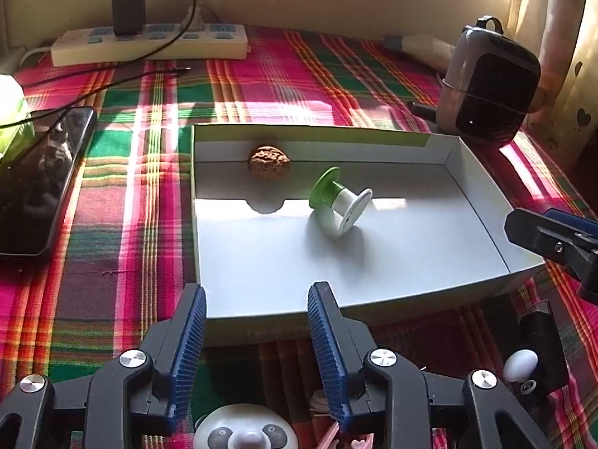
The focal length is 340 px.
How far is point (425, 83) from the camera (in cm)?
45.5
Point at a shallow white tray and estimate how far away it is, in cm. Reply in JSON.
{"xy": [428, 247], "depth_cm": 22.9}
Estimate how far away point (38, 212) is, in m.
0.201
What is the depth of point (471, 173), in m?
0.265
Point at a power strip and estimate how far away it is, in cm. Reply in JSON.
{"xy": [220, 39], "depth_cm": 39.0}
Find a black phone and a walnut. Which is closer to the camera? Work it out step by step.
Black phone: at (15, 221), depth ≈ 19.5 cm
Walnut: at (267, 161), depth ≈ 23.6 cm
Comparison: 19.5 < 23.6
Closer to the camera: black phone
